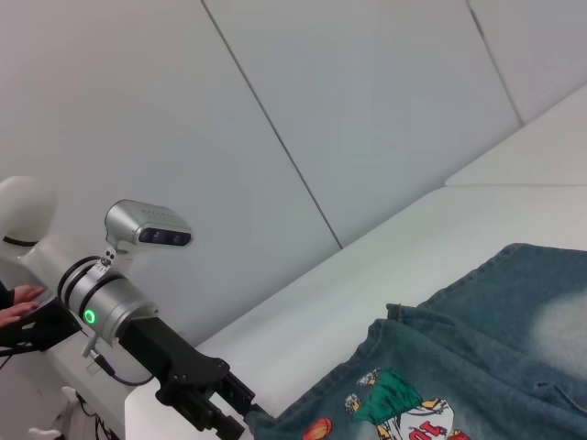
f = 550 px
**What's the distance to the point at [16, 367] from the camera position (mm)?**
2530 mm.

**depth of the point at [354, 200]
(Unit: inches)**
36.0 in.

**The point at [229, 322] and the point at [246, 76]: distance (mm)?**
380 mm.

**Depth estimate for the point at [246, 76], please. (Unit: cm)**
83.0 cm.

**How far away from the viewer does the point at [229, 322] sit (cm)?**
87.8 cm.

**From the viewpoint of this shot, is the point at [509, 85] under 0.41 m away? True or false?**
False.

